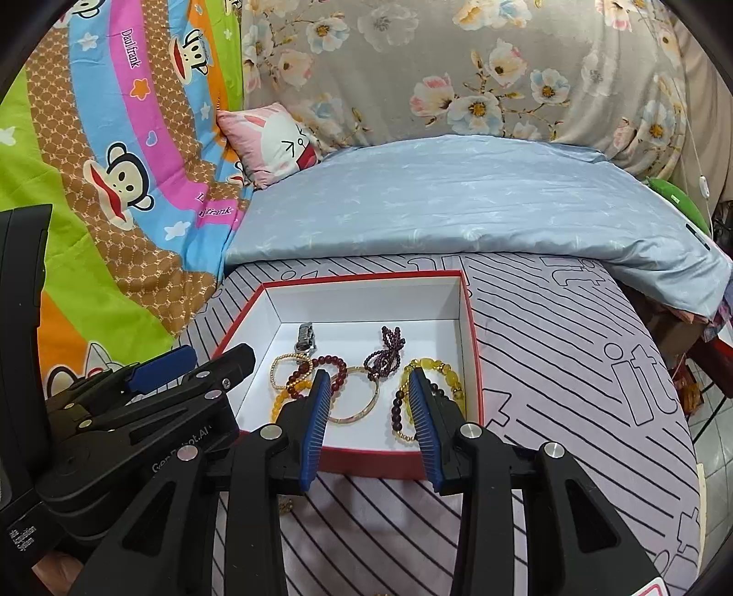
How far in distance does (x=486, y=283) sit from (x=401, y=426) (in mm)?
220

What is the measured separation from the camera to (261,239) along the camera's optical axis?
507mm

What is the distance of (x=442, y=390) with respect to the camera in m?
0.24

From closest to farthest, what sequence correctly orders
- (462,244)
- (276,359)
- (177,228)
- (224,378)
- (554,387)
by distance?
1. (224,378)
2. (554,387)
3. (276,359)
4. (462,244)
5. (177,228)

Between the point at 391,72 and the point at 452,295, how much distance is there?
992 mm

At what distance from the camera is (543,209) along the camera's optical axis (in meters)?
0.43

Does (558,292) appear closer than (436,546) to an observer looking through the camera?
No

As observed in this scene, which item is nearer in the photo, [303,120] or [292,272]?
[292,272]

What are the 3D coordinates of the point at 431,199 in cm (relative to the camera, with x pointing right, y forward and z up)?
(12.4, 51.8, 21.4)

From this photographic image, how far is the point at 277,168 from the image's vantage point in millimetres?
874

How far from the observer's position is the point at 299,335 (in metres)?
0.32

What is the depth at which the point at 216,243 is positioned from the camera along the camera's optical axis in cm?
51.2

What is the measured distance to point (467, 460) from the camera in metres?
0.07

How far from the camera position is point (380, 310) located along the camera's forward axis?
1.043 feet

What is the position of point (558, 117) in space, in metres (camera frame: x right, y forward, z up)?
(0.740, 0.727, 0.745)

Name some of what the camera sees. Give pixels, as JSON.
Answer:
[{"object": "plain gold bangle", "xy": [362, 404]}]

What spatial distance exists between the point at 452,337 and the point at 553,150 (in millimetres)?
1020

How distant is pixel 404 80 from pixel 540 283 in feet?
3.10
